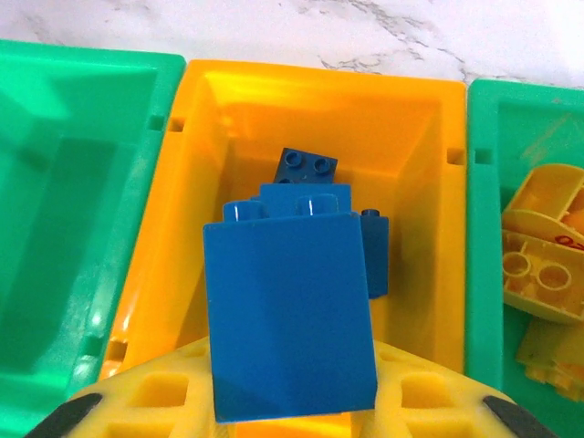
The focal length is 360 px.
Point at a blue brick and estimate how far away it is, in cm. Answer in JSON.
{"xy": [290, 318], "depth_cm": 7.1}
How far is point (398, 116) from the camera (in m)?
0.159
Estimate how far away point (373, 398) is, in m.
0.065
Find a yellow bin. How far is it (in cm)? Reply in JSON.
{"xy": [394, 131], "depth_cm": 17.0}
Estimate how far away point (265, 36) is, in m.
0.251
